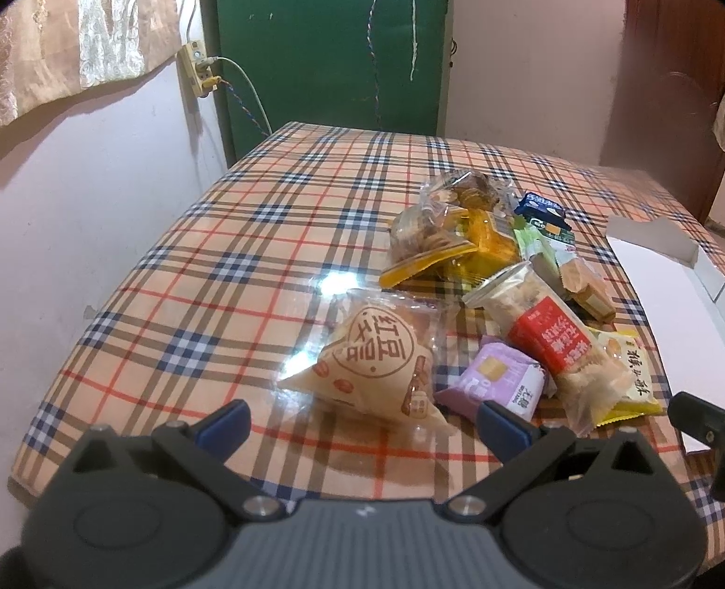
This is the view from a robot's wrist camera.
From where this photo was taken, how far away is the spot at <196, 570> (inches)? 1.4 inches.
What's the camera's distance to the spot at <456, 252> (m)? 0.258 metres.
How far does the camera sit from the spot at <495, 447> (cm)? 10.9 centimetres.
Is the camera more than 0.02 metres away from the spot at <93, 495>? Yes.
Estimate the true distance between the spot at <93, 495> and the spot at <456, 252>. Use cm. 25.6 centimetres.
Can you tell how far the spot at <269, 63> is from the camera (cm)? 73.2 centimetres.
